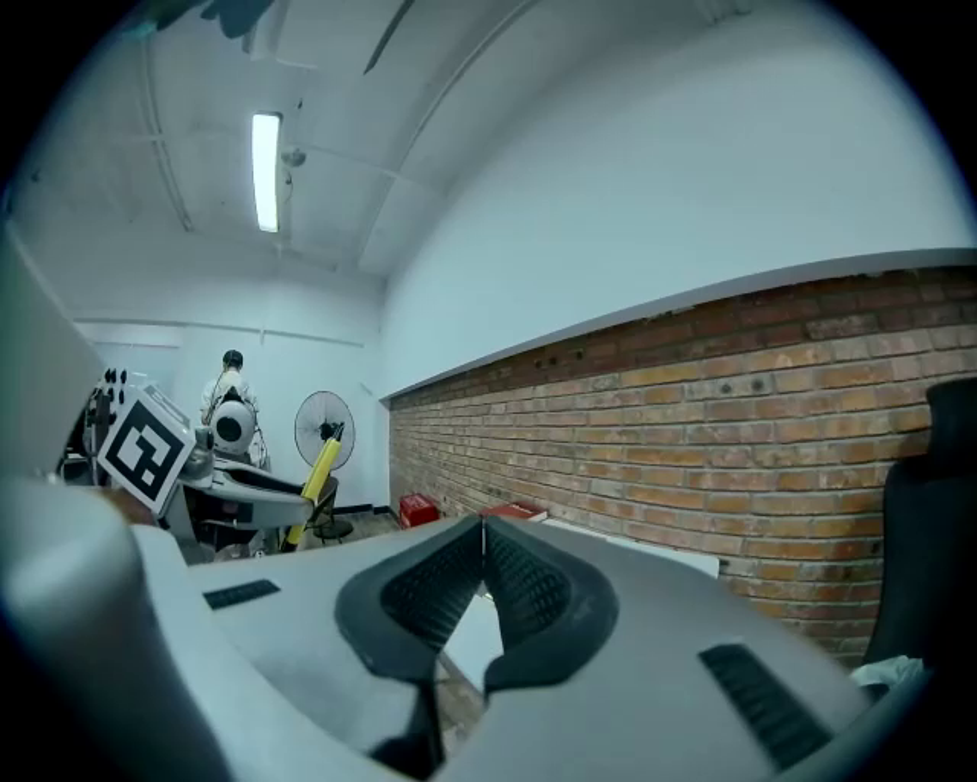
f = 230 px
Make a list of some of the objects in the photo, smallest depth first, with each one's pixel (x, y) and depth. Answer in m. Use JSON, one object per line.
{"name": "yellow post", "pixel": [319, 472], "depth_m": 0.199}
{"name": "red box", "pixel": [417, 509], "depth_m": 1.434}
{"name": "black office chair", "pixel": [327, 529], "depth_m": 1.652}

